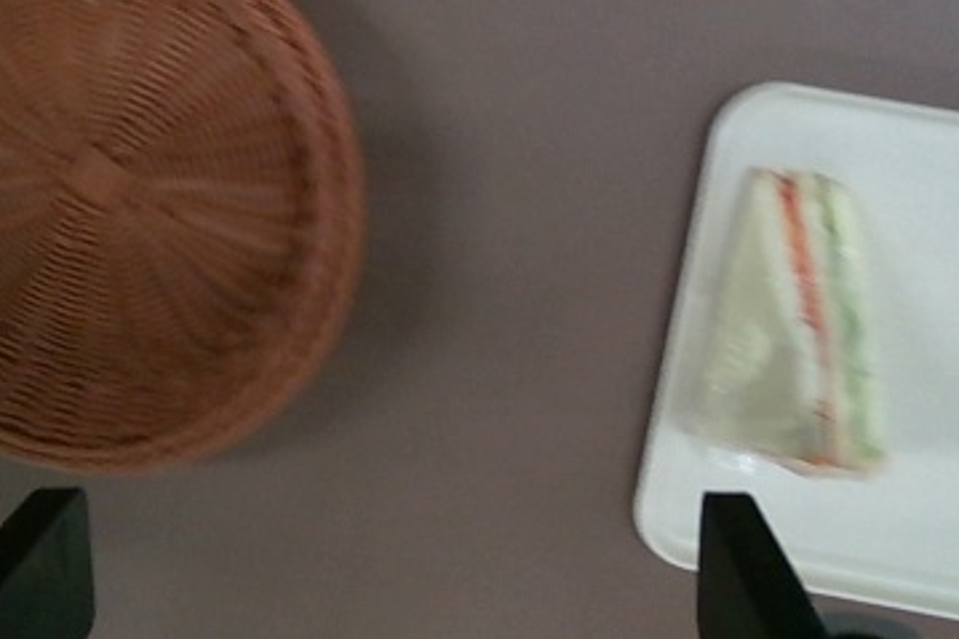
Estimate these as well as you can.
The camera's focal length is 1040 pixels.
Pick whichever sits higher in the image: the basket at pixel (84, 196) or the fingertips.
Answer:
The basket at pixel (84, 196) is higher in the image.
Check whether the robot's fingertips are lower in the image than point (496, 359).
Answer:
Yes.
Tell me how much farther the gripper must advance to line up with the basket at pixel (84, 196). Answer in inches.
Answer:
The basket at pixel (84, 196): 15.2 inches.
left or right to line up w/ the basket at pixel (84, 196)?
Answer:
Left for the basket at pixel (84, 196).
